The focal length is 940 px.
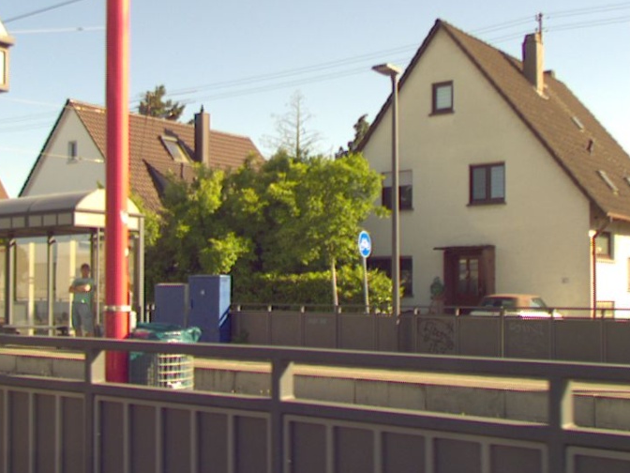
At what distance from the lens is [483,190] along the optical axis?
30.2 metres

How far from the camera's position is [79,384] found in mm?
14960

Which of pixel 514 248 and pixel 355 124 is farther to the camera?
pixel 355 124

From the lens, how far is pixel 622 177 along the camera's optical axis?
33990 millimetres

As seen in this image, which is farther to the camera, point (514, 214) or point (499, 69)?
point (499, 69)

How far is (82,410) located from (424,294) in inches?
848

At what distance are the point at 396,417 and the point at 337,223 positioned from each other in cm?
1322

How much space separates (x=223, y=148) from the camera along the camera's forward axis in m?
48.8

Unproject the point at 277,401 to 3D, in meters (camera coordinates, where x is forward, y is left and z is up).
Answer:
(12.71, 0.54, -2.17)

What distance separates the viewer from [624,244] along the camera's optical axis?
30797 mm

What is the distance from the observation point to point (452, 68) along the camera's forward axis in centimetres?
3082

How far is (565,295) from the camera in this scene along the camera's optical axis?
28.4 meters

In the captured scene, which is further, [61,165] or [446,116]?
[61,165]

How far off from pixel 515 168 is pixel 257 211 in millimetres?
7920

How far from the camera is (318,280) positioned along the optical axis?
27032 mm

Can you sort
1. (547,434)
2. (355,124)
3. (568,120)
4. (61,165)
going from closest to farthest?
(547,434), (568,120), (61,165), (355,124)

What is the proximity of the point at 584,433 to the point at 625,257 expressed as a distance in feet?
72.1

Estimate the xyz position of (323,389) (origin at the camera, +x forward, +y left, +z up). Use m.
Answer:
(12.36, -0.10, -1.97)

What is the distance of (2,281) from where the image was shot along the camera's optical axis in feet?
67.5

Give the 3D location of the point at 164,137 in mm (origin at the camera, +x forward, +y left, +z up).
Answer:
(44995, 7330, 4675)

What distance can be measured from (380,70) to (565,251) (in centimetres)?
1531

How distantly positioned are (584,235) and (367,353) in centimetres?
1474

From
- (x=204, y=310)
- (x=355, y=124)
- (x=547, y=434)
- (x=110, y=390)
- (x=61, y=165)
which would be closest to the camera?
(x=547, y=434)
